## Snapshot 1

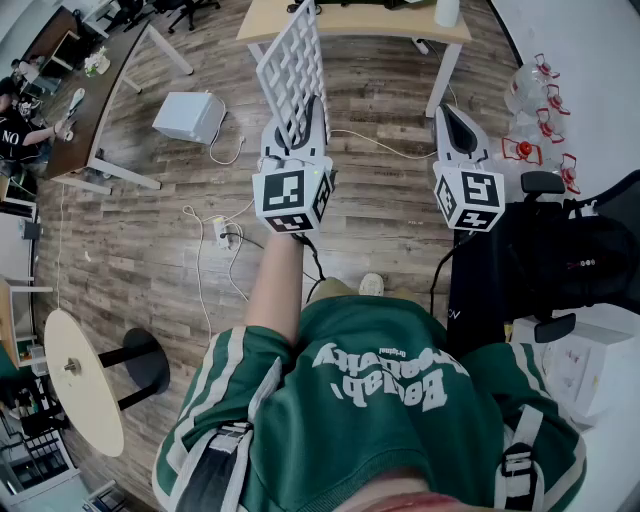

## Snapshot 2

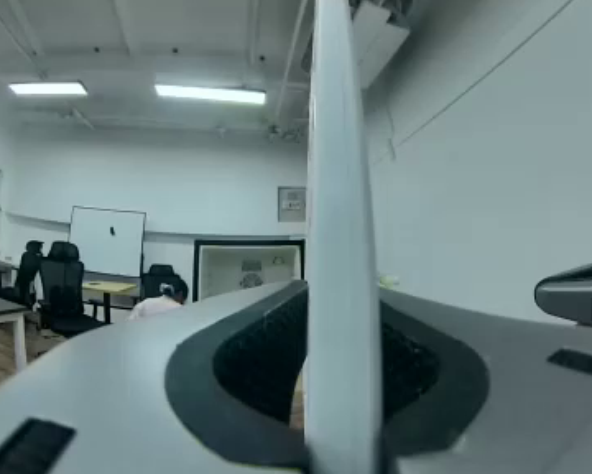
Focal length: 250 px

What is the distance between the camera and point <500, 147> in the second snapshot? The camera is separated from point <500, 147> in the second snapshot by 1.24m.
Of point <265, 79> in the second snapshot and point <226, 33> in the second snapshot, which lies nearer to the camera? Looking at point <265, 79> in the second snapshot and point <226, 33> in the second snapshot, what sits nearer the lens is point <226, 33> in the second snapshot.
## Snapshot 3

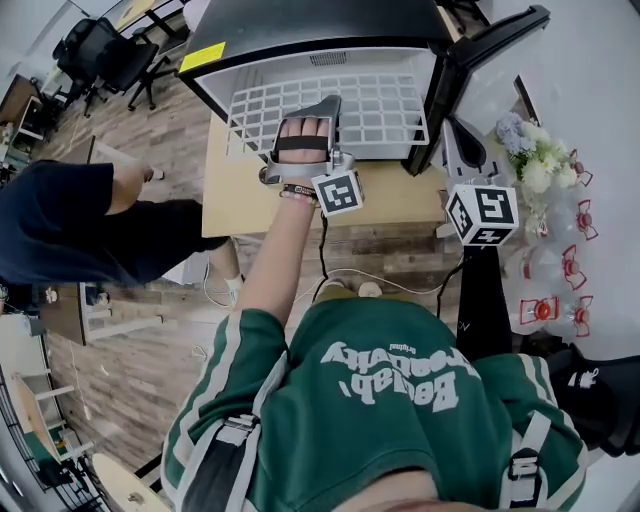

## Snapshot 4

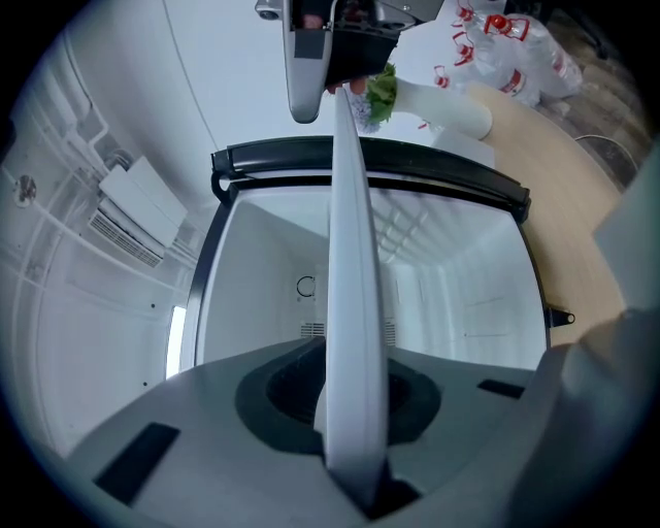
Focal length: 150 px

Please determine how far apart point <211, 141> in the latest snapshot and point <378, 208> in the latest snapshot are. The direct distance between point <211, 141> in the latest snapshot and point <378, 208> in the latest snapshot works out to 1.82m.
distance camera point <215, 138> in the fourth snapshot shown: Judging by eye, point <215, 138> in the fourth snapshot shown is 1.03m from the camera.
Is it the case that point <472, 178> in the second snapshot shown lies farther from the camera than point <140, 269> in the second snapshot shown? Nope.
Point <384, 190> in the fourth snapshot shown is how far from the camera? The camera sees point <384, 190> in the fourth snapshot shown at a depth of 0.16m.
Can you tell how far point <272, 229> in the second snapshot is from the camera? The scene depth at point <272, 229> in the second snapshot is 3.80m.
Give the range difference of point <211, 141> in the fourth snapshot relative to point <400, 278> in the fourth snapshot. From the camera, point <211, 141> in the fourth snapshot is more distant than point <400, 278> in the fourth snapshot by 0.72m.
